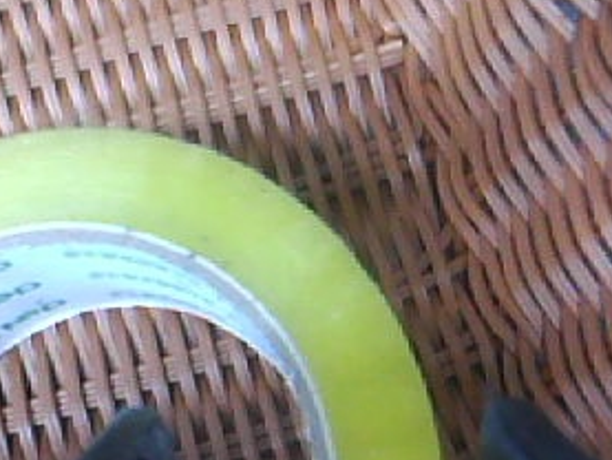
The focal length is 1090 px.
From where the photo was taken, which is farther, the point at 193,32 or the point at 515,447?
the point at 193,32

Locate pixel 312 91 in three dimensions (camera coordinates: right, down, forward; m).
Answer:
(0.001, -0.028, 0.221)

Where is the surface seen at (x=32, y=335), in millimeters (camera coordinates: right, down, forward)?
(-52, 20, 209)

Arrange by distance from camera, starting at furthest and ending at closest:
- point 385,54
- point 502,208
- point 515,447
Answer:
point 385,54 > point 502,208 > point 515,447

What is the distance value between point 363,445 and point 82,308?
0.251 ft

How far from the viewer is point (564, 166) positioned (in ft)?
0.604

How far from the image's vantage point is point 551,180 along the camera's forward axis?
0.611 feet

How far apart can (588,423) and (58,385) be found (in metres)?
0.099

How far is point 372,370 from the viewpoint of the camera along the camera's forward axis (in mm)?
153

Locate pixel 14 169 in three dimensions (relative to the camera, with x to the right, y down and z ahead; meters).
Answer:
(-0.044, -0.009, 0.163)

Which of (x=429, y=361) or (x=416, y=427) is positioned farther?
(x=429, y=361)

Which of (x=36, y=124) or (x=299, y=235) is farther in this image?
(x=36, y=124)

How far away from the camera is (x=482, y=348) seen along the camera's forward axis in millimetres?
202

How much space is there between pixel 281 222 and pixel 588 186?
0.055 m

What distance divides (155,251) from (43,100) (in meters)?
0.081

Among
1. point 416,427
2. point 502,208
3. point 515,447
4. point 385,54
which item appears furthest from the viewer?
point 385,54

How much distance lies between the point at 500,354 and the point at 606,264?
33 millimetres

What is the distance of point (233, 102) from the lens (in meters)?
0.222

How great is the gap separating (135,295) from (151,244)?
4.2 centimetres

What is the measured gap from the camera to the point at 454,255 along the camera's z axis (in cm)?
21.2

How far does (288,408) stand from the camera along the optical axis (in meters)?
0.205

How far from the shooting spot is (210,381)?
20.6 centimetres

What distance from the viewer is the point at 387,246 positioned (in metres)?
0.212
